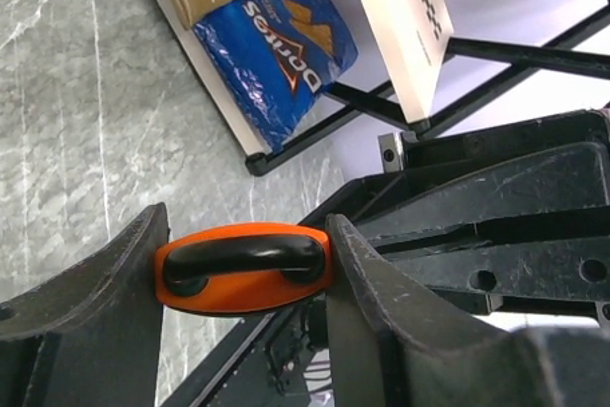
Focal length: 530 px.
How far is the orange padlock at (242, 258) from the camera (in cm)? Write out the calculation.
Physical span ≈ 2.4 cm
Endpoints: (239, 223), (247, 314)
Apparent span = √((247 − 239)² + (314 − 223)²) = 91 px
Depth = focal length × physical span / apparent span = 530 × 2.4 / 91 = 14.0 cm
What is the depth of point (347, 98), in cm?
64.7
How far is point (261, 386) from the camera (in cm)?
59.0
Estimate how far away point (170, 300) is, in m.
0.130
